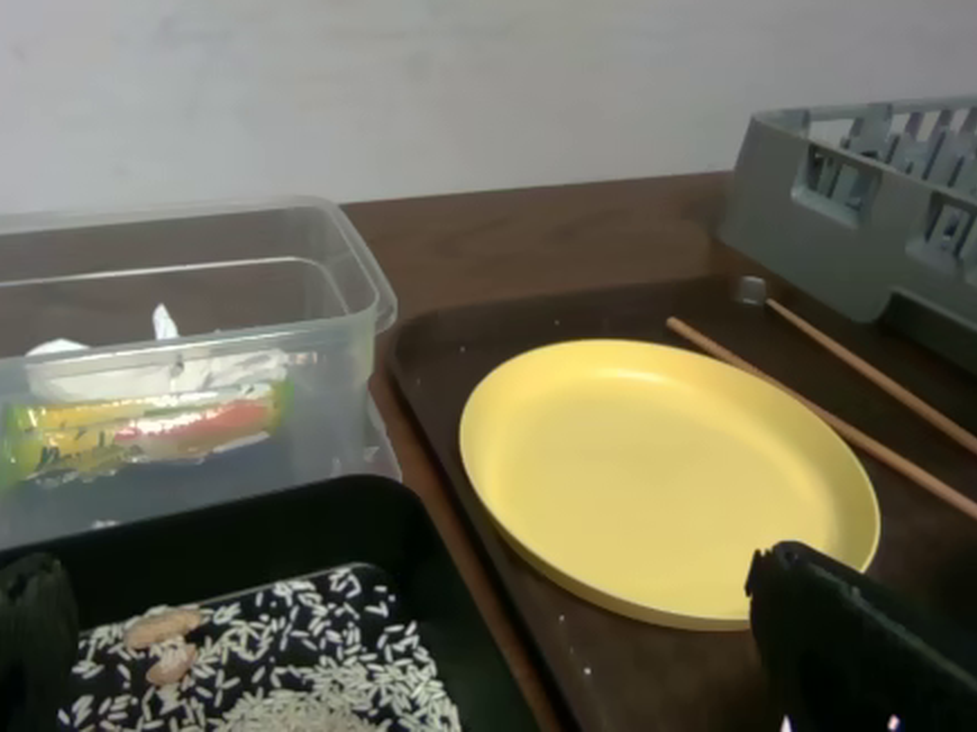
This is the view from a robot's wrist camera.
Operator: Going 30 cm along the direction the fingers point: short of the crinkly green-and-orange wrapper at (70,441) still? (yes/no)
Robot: no
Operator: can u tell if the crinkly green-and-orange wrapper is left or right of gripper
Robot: Left, no doubt.
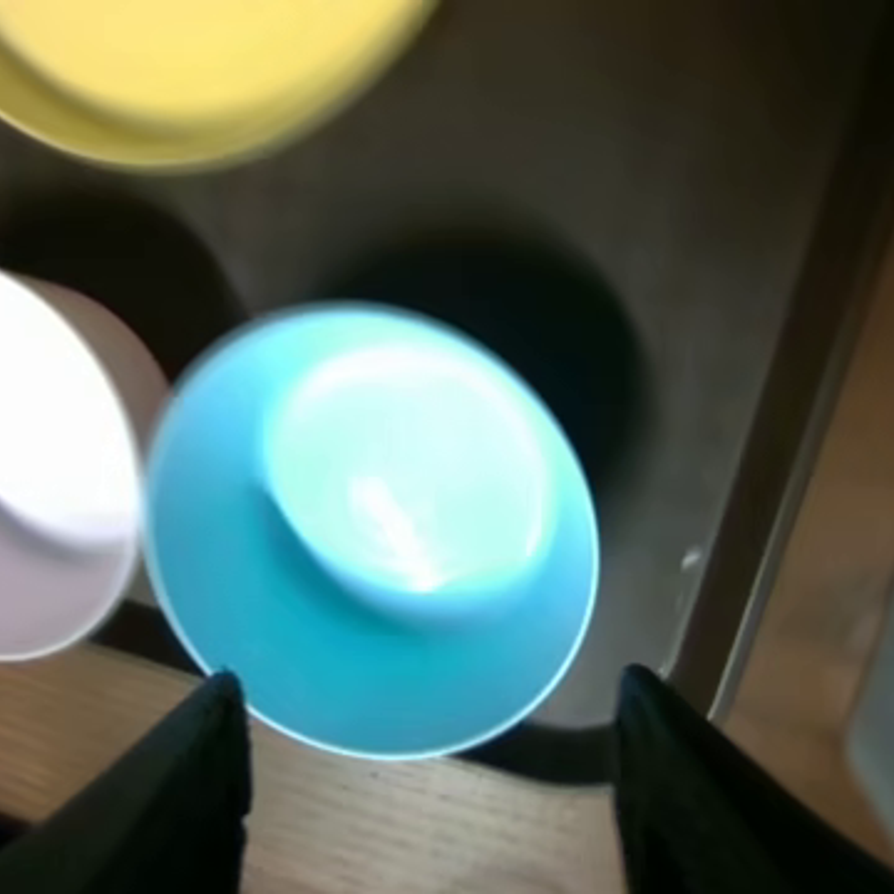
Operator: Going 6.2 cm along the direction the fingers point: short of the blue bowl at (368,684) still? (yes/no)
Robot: yes
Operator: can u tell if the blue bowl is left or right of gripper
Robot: Left, no doubt.
